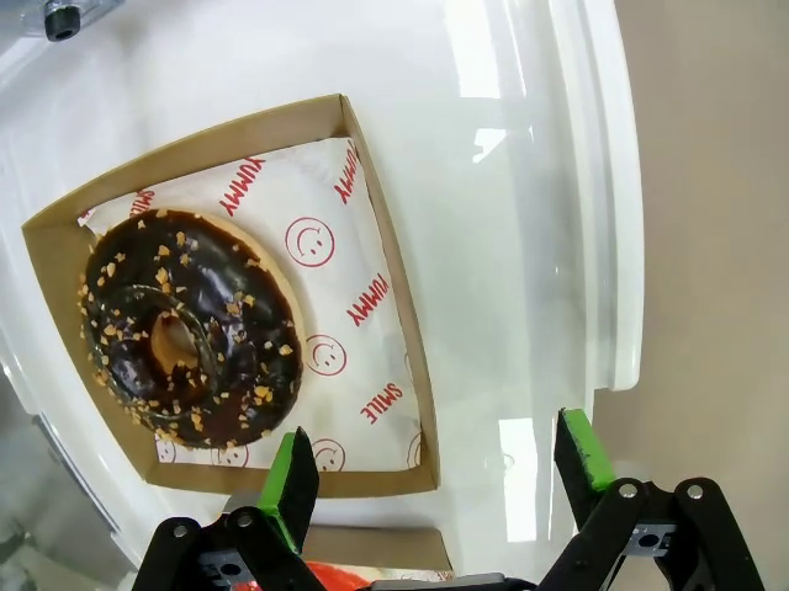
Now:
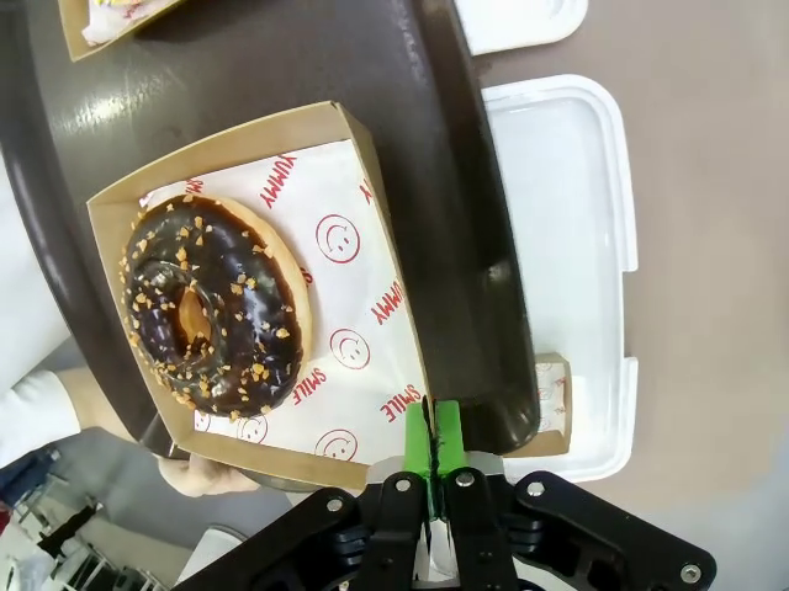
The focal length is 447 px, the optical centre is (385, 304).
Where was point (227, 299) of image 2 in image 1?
moved
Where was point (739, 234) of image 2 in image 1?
out of view
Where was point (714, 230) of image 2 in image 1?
out of view
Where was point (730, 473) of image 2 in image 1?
out of view
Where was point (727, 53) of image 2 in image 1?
out of view
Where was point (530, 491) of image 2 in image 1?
on the gripper
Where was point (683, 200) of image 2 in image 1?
out of view
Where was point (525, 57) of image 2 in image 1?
out of view
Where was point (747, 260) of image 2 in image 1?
out of view
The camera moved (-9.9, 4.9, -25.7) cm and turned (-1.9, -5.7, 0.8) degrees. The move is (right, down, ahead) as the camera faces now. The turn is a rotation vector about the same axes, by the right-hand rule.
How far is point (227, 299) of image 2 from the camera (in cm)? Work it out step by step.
In image 1: it moved, so can't triangulate
Depth ≈ 14.7 cm
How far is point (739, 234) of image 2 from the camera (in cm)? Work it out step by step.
In image 1: out of view, so can't triangulate
Depth ≈ 37.4 cm
